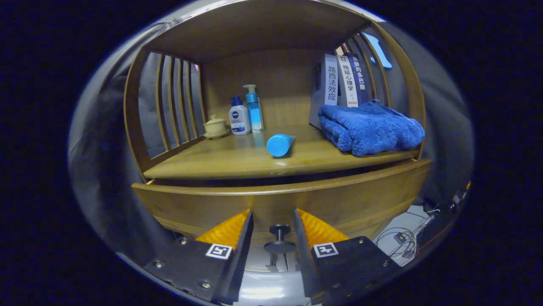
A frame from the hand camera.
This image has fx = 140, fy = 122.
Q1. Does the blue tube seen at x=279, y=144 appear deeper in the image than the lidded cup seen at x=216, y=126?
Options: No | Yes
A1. No

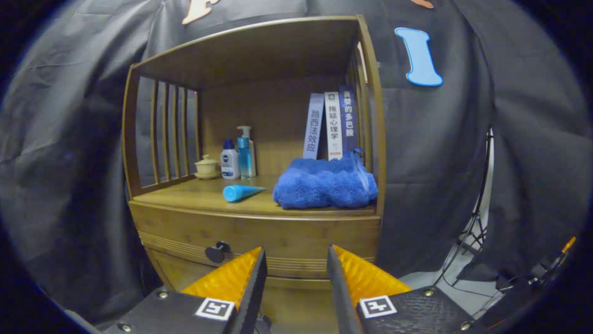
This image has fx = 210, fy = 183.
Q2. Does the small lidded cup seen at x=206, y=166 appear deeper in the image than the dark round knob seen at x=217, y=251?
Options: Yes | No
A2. Yes

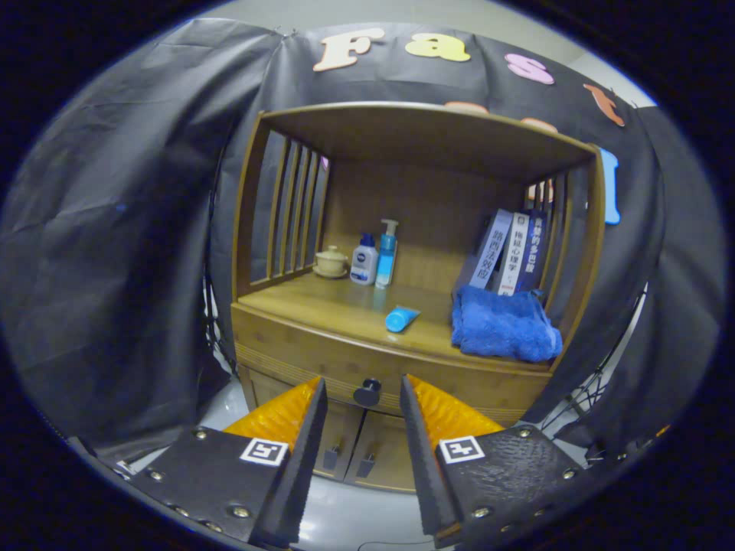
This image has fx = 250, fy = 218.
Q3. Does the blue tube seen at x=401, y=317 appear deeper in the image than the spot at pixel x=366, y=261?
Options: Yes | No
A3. No

